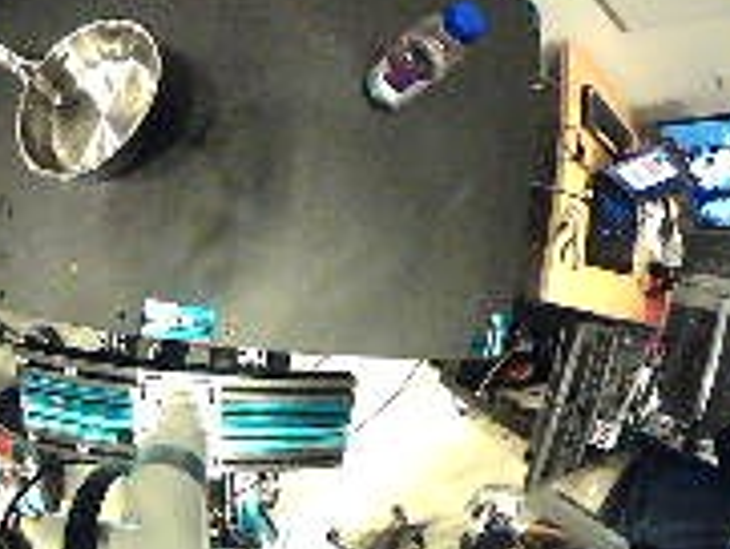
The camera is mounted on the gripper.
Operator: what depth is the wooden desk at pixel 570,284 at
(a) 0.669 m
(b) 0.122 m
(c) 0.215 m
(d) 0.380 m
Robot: (a) 0.669 m
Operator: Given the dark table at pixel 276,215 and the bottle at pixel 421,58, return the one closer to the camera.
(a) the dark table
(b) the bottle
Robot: (b) the bottle
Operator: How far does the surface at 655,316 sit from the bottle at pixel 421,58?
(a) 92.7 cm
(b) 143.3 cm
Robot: (b) 143.3 cm
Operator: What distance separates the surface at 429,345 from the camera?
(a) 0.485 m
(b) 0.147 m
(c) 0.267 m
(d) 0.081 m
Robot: (a) 0.485 m
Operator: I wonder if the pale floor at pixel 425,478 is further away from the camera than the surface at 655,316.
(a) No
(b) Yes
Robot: (b) Yes
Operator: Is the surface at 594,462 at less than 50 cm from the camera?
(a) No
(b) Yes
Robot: (a) No
